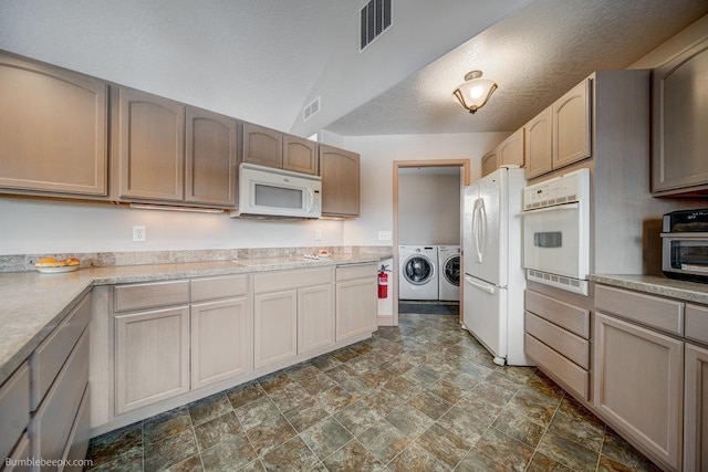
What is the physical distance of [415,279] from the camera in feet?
14.3

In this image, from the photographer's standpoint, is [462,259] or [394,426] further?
[462,259]

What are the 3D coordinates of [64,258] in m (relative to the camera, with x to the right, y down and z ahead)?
(-1.92, 0.15, 1.69)

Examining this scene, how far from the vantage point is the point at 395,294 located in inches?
126

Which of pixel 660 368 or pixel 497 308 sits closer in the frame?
pixel 660 368

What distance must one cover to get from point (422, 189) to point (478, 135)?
6.11ft

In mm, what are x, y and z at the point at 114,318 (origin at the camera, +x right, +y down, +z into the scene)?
(-1330, 461, 1410)

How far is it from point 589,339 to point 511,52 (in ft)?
6.48

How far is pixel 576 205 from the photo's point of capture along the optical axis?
63.6 inches

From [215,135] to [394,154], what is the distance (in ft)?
6.76

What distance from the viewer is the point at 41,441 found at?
2.38 ft

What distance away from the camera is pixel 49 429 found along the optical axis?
79 centimetres

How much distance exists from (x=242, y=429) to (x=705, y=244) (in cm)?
263

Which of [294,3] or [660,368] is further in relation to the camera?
[294,3]

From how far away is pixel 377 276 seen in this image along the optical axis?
9.39ft

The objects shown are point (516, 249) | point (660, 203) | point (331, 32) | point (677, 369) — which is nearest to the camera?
point (677, 369)

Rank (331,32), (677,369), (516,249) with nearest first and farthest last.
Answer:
(677,369), (516,249), (331,32)

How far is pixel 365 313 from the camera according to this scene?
104 inches

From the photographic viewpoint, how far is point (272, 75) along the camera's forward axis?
2.90 m

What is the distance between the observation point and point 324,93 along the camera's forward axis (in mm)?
2973

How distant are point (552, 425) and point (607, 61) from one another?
254 centimetres

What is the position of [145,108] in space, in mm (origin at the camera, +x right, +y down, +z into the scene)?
(-1402, -855, 1707)

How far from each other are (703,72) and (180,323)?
3209 millimetres
